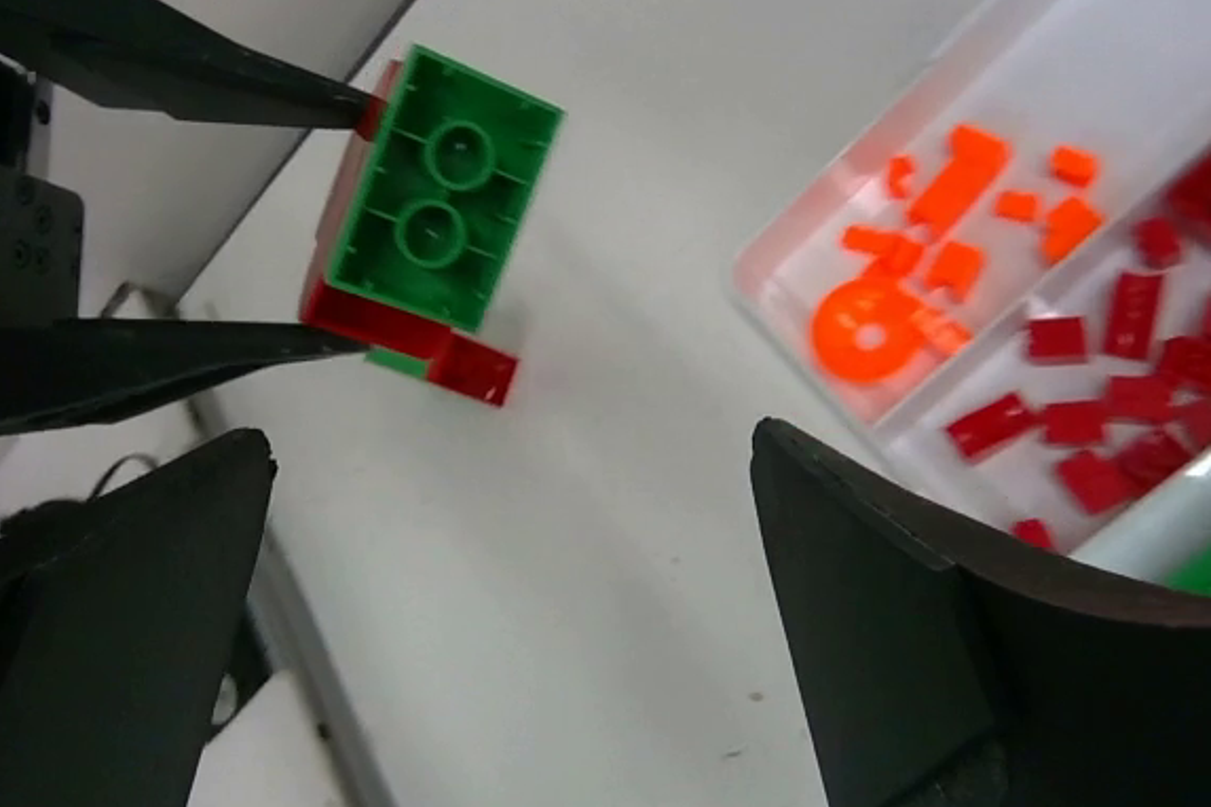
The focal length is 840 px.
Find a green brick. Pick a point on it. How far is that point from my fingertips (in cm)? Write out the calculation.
Where the fingertips would meet: at (509, 441), depth ~ 14.9 cm
Green brick: at (461, 146), depth ~ 16.3 cm
Forward = object depth - fingertip depth = 16.3 - 14.9 = 1.4 cm
Right of the fingertips ~ -1.0 cm
Down from the fingertips ~ -5.6 cm
Distance = sqrt(forward**2 + right**2 + down**2) = sqrt(1.4**2 + (-1.0)**2 + (-5.6)**2) = 5.9 cm
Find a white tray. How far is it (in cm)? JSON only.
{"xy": [1087, 53], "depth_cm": 36.1}
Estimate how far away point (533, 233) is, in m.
0.52
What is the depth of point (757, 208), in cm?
43.6
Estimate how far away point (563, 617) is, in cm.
43.5
